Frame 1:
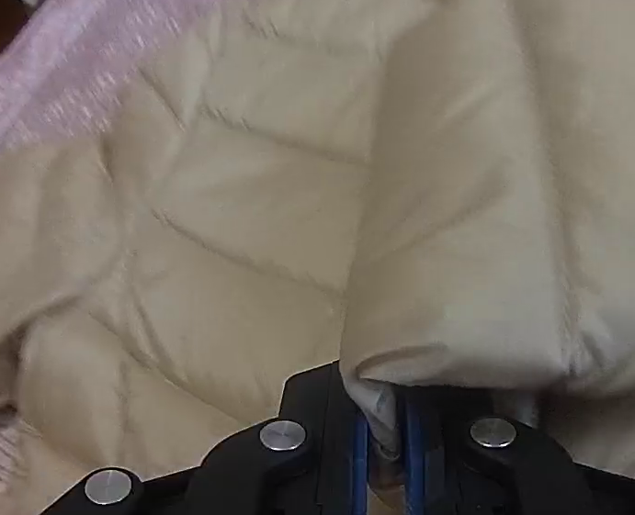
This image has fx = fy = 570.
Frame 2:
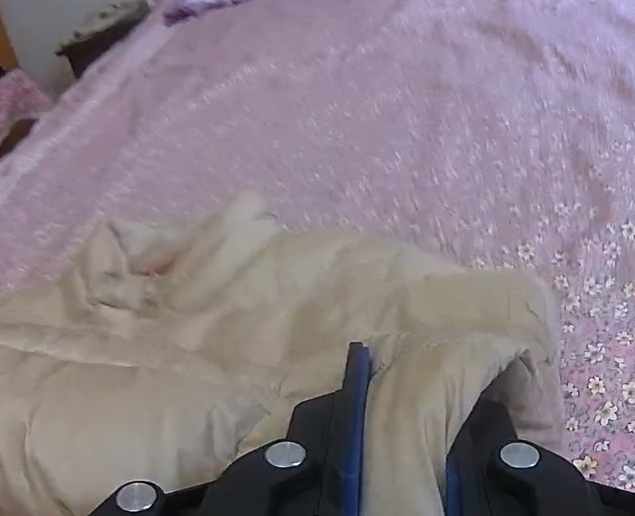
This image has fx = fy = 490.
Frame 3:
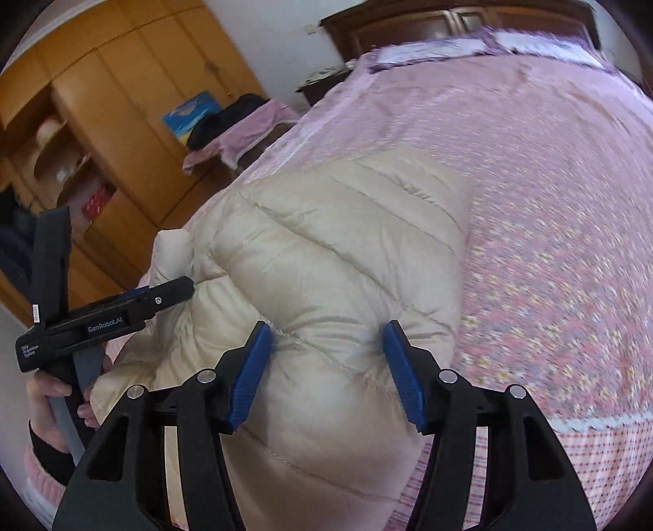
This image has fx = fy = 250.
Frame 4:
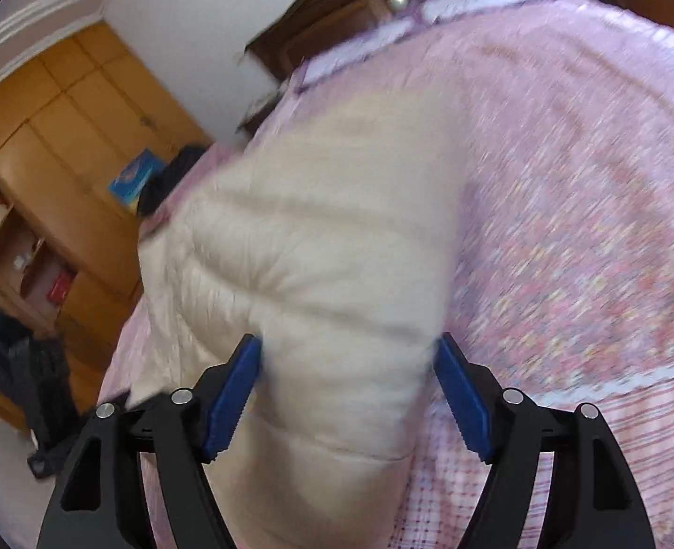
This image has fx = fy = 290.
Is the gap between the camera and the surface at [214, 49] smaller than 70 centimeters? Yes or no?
no
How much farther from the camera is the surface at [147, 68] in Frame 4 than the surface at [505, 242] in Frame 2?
137.5 centimeters
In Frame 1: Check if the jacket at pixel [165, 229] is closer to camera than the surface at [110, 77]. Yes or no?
yes
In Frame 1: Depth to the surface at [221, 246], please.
20.2 centimeters
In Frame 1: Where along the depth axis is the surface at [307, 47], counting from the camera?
23.4 centimeters
